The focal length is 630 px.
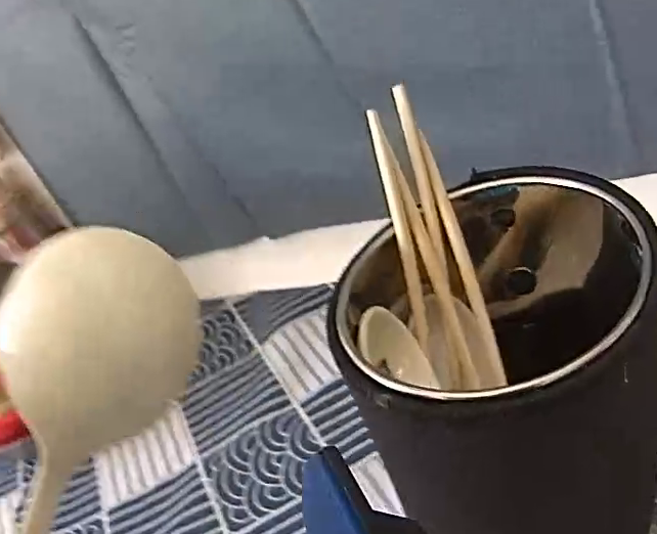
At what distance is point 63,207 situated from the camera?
0.66 m

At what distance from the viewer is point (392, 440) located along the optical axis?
6.68 inches

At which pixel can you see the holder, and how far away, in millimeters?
[517,471], 153 millimeters

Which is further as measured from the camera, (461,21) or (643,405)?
(461,21)

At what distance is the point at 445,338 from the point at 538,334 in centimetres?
3.8

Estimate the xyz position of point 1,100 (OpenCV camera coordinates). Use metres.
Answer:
(-0.328, -0.180, 0.574)

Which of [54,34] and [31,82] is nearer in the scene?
[54,34]

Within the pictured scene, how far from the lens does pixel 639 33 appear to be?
36.1cm

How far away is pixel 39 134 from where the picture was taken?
0.59 metres

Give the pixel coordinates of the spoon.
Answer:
[96,326]

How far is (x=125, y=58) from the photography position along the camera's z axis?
50.0 centimetres

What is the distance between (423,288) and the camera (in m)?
0.22

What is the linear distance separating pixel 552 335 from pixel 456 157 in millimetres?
268

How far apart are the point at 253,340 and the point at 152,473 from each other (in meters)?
0.13

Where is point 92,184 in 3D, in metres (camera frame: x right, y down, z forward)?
(-0.241, -0.088, 0.617)

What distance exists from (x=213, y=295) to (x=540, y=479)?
43.7 centimetres

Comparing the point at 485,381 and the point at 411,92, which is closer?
the point at 485,381

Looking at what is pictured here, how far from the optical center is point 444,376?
0.735ft

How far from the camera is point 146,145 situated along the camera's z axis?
55.8 cm
